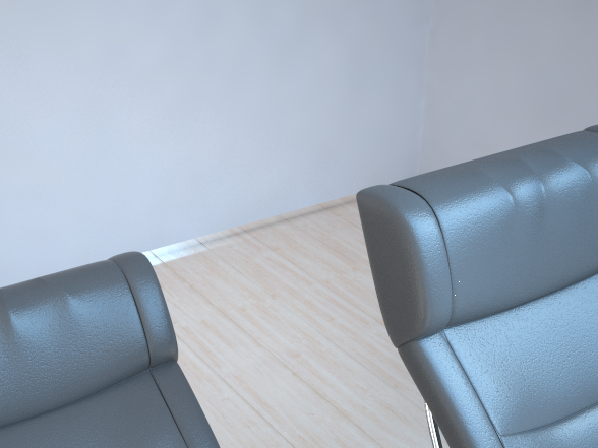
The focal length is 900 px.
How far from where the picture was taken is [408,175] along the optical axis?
16.6 ft

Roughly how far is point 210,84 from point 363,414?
174cm

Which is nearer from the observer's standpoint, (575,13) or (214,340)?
(214,340)

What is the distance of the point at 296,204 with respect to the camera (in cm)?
468

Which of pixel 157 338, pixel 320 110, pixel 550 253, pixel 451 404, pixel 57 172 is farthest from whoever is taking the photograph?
pixel 320 110

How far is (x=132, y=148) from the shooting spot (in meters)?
4.02

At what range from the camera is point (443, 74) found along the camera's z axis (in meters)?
4.76

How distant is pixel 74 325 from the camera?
2.05m

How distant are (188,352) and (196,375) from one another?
17 cm

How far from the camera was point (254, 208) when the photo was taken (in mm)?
4533

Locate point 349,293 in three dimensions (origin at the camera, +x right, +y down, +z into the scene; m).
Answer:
(0.22, 0.31, 3.98)

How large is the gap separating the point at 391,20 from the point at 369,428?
7.51 ft

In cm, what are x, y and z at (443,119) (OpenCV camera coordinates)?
(76, -55, 484)

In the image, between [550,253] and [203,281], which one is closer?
[550,253]

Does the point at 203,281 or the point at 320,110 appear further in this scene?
the point at 320,110

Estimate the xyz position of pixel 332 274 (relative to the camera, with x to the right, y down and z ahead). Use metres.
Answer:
(0.15, 0.23, 4.13)

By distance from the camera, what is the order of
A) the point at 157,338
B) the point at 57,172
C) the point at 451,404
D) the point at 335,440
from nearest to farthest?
the point at 451,404 → the point at 157,338 → the point at 335,440 → the point at 57,172

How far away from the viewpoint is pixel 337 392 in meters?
3.30

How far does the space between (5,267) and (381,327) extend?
1641 millimetres

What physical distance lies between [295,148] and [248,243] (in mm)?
535

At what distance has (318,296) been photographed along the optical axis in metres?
3.95

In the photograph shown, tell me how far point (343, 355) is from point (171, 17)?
5.31 ft

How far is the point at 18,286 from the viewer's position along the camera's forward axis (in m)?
2.05
